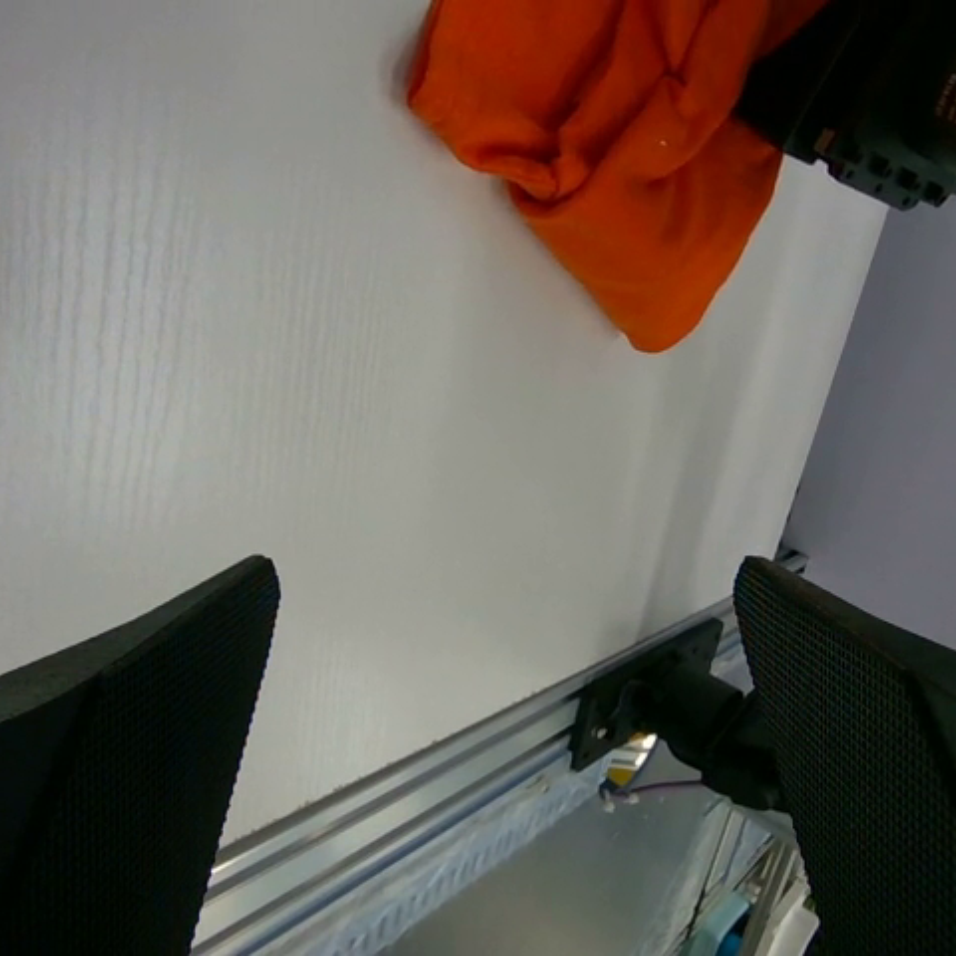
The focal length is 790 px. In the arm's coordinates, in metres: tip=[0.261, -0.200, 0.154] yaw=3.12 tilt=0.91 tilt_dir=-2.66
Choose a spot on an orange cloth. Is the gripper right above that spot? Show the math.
Orange cloth: at (596, 104)
Spot straight below the gripper: (150, 394)
Error right in the picture ≈ 0.172 m
Error up in the picture ≈ 0.076 m
Picture right, in the arm's axes = (cos(yaw), sin(yaw)) = (cos(3.12), sin(3.12)) = (-1.000, 0.022)
Picture up, in the arm's axes = (-sin(yaw), cos(yaw)) = (-0.022, -1.000)
Move = error right * picture right + error up * picture up = 0.172 * (-1.000, 0.022) + 0.076 * (-0.022, -1.000) = (-0.174, -0.072) m
Goal = tip + move = (0.261, -0.200) + (-0.174, -0.072) = (0.087, -0.272) m
Length of the move = sqrt((-0.174)^2 + (-0.072)^2) = 0.188 m
Lined up (within 0.02 m)? 0.188 >= 0.02, so no
